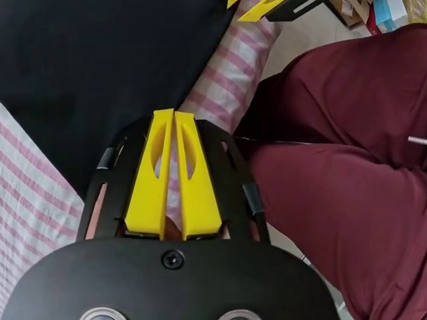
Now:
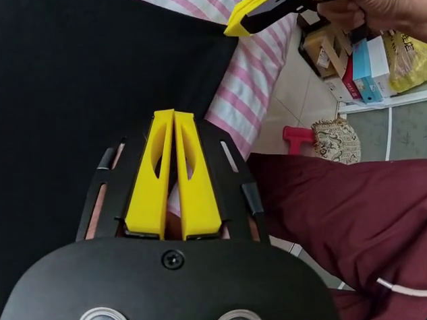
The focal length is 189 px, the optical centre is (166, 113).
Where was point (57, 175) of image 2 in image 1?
out of view
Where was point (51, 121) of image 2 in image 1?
out of view
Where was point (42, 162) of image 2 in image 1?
out of view
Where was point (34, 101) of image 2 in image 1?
out of view
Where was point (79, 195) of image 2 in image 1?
out of view
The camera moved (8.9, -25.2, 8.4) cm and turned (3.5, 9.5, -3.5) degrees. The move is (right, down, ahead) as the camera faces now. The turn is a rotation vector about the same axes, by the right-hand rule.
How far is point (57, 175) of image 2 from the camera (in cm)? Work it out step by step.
In image 1: out of view, so can't triangulate
Estimated depth ≈ 15.7 cm
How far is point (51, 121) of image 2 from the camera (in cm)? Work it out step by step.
In image 1: out of view, so can't triangulate
Estimated depth ≈ 16.3 cm
